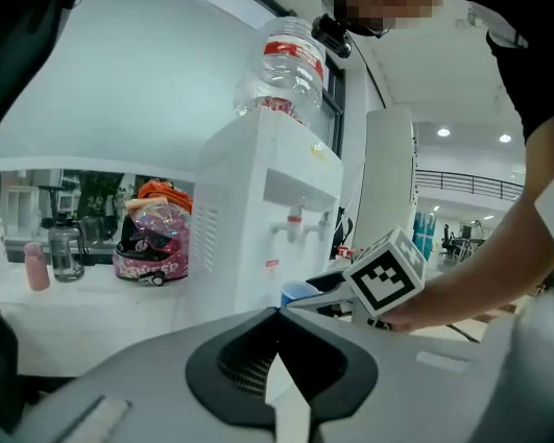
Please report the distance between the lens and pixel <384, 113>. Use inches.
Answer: 44.6 in or so.
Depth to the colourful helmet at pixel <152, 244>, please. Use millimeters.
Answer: 387 mm, roughly.
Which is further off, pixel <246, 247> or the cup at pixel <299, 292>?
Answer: The farther one is the cup at pixel <299, 292>.
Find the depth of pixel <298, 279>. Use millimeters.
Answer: Estimated at 359 mm.
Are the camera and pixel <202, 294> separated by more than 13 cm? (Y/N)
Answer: Y
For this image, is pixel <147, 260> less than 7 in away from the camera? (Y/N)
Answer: N
